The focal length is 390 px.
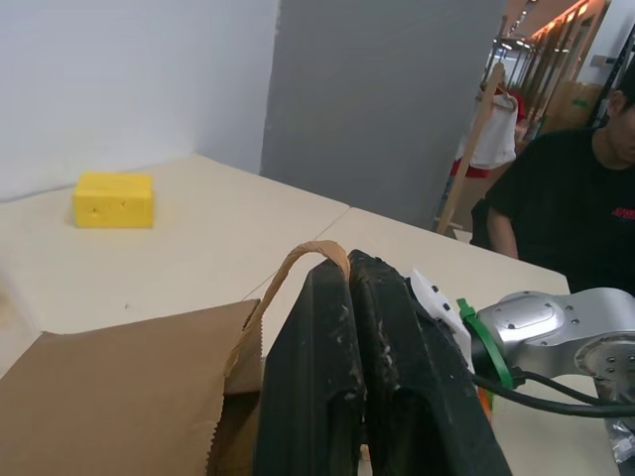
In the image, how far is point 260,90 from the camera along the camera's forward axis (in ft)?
3.073

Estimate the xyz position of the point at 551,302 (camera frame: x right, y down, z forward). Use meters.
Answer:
(0.175, 0.047, 0.293)

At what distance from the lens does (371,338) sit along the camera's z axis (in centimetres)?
6.4

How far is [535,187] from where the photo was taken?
974 millimetres

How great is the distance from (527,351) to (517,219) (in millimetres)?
823

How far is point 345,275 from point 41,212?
1.906ft

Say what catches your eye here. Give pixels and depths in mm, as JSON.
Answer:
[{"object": "black shirt", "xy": [571, 212], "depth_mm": 939}]

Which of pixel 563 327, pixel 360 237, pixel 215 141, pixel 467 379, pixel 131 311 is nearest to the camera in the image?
pixel 467 379

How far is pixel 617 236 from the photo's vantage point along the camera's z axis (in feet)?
3.019

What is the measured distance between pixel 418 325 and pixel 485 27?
1.052 m

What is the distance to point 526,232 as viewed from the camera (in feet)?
3.278

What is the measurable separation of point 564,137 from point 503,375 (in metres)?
0.890

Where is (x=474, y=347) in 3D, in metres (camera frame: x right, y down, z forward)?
(0.114, 0.078, 0.285)

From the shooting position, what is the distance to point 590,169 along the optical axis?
0.907 m

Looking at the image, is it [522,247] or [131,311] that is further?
[522,247]

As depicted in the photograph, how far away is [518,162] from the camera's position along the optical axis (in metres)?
1.021

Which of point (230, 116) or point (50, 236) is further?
point (230, 116)

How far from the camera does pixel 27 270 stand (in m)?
0.419
